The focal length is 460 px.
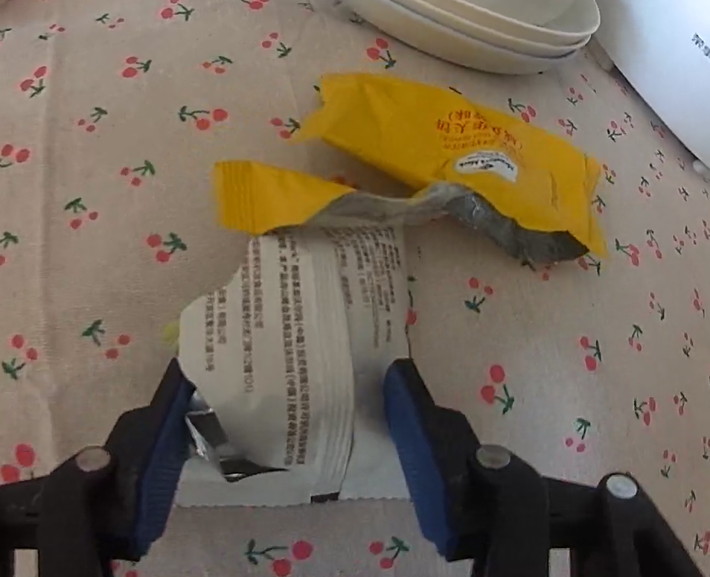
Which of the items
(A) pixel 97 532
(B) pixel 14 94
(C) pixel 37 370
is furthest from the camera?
(B) pixel 14 94

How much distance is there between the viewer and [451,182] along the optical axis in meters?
0.140

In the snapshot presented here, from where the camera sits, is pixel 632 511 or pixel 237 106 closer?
pixel 632 511

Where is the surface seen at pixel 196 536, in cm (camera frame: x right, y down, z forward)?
(-4.1, 7.0, 10.8)

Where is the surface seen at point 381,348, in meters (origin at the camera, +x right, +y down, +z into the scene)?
(0.007, 0.016, 0.119)

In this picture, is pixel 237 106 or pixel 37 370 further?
pixel 237 106

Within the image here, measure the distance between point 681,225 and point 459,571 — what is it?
9.02 inches

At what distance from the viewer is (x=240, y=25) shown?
175 mm

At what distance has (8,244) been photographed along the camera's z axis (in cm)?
11.6

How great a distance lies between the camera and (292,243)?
0.118m

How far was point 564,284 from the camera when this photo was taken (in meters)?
0.171

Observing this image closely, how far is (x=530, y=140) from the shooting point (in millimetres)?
166

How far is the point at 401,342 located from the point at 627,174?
0.189m

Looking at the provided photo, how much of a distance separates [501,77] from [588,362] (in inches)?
5.73

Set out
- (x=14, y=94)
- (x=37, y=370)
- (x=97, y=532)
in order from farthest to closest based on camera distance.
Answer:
(x=14, y=94) > (x=37, y=370) > (x=97, y=532)

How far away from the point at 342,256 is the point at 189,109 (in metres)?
0.088

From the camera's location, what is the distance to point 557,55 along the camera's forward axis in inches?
7.30

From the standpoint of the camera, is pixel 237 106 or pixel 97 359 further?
pixel 237 106

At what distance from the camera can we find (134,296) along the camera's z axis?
0.125 meters

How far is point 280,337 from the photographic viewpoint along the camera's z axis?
10.7 centimetres

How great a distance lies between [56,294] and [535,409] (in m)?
0.163

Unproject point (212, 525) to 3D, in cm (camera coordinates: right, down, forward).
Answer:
(-3.7, 6.6, 11.0)
